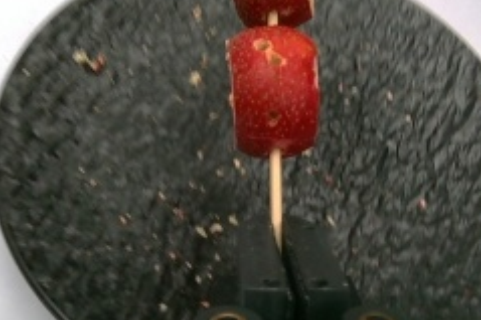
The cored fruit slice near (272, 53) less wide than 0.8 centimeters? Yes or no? No.
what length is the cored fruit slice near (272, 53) 2.6 centimeters.
